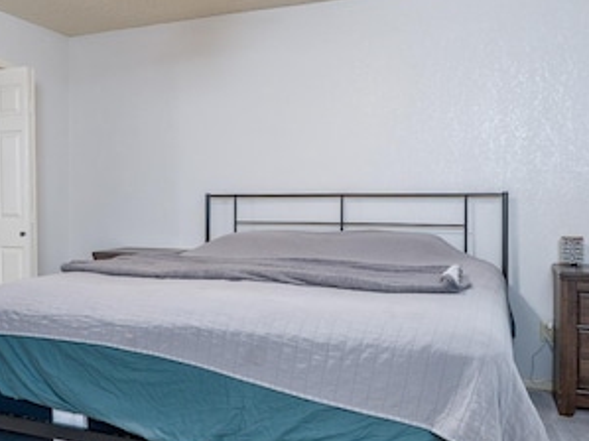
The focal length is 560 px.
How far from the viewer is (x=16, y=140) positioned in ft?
12.5

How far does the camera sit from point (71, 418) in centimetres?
192

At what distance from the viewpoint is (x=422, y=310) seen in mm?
1830

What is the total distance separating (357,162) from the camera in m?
3.84

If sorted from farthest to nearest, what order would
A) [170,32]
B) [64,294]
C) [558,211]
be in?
[170,32] > [558,211] > [64,294]

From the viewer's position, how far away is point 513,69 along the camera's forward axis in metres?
3.55

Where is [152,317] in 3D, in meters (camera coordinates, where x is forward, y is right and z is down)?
(1.83, -0.47, 0.32)

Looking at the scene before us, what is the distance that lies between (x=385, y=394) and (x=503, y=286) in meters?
1.37

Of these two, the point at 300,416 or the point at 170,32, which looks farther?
the point at 170,32

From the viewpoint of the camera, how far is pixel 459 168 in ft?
12.0

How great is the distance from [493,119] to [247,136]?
5.39ft

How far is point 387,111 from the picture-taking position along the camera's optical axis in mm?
3765

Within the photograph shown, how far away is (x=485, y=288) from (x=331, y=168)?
1.72 meters

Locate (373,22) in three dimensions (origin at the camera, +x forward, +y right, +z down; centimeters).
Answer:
(378, 50, -131)

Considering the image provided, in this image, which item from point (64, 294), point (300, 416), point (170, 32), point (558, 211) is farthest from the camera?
point (170, 32)

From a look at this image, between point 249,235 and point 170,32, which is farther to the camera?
point 170,32

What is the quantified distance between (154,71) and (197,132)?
0.63 m

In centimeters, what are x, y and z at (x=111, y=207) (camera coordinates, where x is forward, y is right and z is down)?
(451, -152, -11)

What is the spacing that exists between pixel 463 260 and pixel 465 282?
0.82 metres

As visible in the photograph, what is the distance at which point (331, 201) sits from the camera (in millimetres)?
3897

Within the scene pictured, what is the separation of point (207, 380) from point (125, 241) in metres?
2.96

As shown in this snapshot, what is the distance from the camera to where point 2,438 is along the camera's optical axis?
6.66 ft

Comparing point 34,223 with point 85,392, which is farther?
point 34,223
